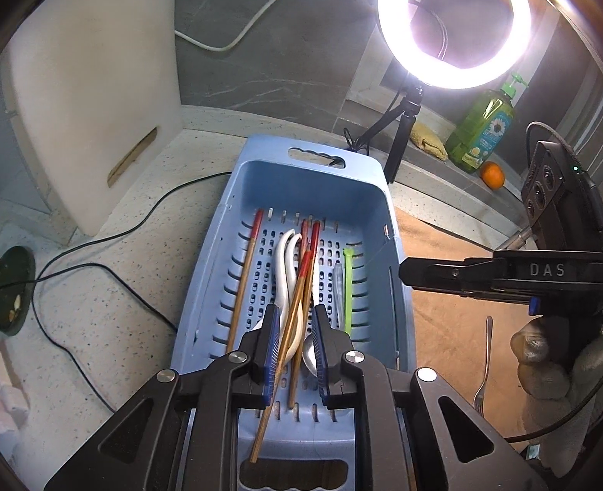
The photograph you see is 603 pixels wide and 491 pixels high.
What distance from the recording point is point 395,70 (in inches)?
13.90

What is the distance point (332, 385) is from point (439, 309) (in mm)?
238

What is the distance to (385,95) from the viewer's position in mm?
403

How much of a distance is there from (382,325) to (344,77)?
1.130ft

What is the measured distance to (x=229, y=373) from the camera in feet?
0.220

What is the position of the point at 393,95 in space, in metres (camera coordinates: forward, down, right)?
(0.401, -0.315, 0.196)

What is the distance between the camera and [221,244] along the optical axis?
0.648 feet

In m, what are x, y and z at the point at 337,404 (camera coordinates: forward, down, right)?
(0.065, 0.053, 0.012)

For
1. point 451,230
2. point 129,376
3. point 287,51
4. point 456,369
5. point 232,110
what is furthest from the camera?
point 451,230

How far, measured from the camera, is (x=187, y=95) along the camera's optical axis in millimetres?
317

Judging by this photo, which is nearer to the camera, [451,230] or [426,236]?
[426,236]

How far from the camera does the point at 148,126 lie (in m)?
0.256

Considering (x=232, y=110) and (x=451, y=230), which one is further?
(x=451, y=230)

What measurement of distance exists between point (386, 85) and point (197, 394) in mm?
540

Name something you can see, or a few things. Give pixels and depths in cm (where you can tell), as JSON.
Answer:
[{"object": "blue slotted basket", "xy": [258, 186], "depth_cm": 26.4}, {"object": "yellow sponge", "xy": [427, 140], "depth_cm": 37.1}, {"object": "metal fork", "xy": [485, 370]}, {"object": "metal spoon", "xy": [309, 352]}, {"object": "green soap bottle", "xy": [484, 124]}, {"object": "green plastic spoon", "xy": [347, 286], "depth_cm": 25.0}]

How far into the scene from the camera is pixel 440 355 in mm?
212

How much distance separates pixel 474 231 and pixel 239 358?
0.573 metres

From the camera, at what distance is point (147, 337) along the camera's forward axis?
0.181 meters
